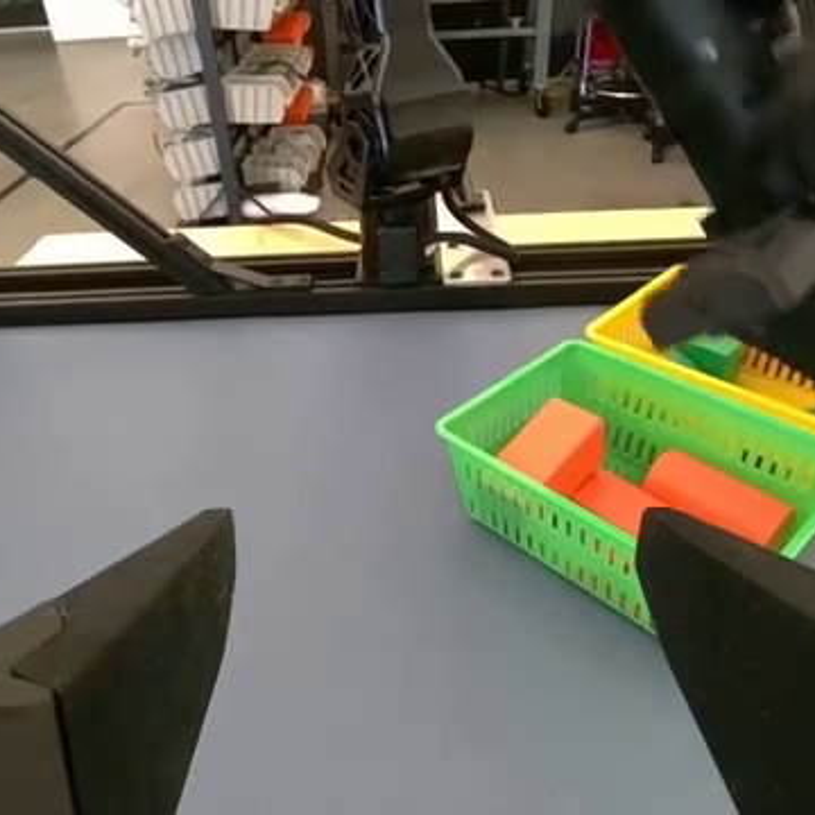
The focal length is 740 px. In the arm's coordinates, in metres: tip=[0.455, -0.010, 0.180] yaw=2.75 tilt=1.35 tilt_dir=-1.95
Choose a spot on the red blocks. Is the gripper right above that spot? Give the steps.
Red blocks: at (650, 481)
Spot straight below the gripper: below the picture
Error right in the picture ≈ 0.108 m
Error up in the picture ≈ 0.182 m
Picture right, in the arm's axes = (cos(yaw), sin(yaw)) = (cos(2.75), sin(2.75)) = (-0.924, 0.382)
Picture up, in the arm's axes = (-sin(yaw), cos(yaw)) = (-0.382, -0.924)
Move = error right × picture right + error up × picture up = 0.108 × (-0.924, 0.382) + 0.182 × (-0.382, -0.924) = (-0.169, -0.127) m
Target = tip + move = (0.455, -0.010) + (-0.169, -0.127) = (0.286, -0.137) m
Distance to move = √((-0.169)² + (-0.127)²) = 0.211 m
Lined up (within 0.02 m)? 0.211 ≥ 0.02, so no
